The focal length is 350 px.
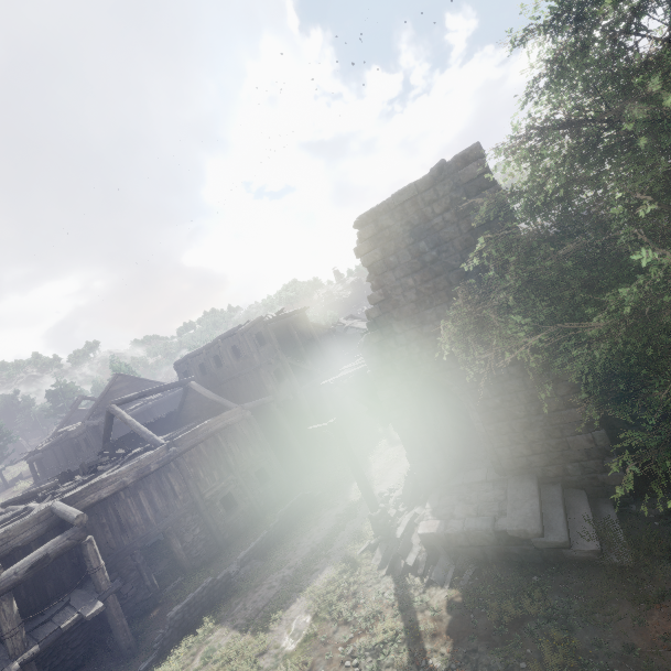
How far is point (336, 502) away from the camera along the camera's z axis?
55.2ft

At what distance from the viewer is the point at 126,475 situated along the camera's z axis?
1540 centimetres

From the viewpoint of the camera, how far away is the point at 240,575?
1382 cm

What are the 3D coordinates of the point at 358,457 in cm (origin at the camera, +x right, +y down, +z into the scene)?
(138, 734, 2121)

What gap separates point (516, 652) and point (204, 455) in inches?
594

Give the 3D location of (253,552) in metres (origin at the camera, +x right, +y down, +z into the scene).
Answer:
(-3.42, 9.10, 14.78)

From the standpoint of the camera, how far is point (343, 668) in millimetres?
8485

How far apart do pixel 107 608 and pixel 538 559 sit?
1363 cm

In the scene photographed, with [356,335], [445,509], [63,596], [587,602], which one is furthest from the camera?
[356,335]

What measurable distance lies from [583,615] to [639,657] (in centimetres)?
112

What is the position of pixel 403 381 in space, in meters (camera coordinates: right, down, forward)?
(2.38, 1.62, 12.37)

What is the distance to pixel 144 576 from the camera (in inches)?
573

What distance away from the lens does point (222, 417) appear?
19.6 meters

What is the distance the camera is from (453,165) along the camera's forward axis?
1003 cm

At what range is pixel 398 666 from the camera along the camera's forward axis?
8.03 m

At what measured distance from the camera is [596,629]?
7.29 meters

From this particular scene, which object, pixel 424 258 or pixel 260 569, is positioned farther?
pixel 260 569

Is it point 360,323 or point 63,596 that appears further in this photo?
point 360,323

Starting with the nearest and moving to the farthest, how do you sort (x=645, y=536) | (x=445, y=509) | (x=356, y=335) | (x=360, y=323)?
(x=645, y=536)
(x=445, y=509)
(x=356, y=335)
(x=360, y=323)

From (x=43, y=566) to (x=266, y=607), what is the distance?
282 inches

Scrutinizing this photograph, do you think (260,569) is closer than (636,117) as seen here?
No

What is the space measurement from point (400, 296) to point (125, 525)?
14674 millimetres

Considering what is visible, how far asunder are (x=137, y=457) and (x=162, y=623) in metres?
7.34
